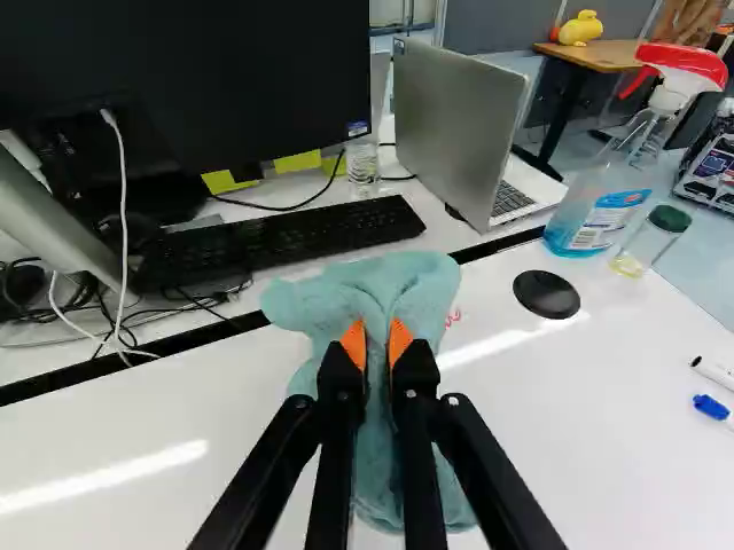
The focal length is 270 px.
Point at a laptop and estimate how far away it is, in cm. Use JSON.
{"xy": [459, 115], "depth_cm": 40.6}
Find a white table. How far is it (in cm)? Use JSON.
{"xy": [150, 430], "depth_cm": 28.7}
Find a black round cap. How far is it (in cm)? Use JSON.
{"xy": [547, 293], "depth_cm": 39.6}
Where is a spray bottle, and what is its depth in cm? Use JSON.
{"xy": [602, 195], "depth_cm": 35.8}
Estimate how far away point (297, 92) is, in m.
0.342
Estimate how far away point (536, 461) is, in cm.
26.7
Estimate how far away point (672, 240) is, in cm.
35.1
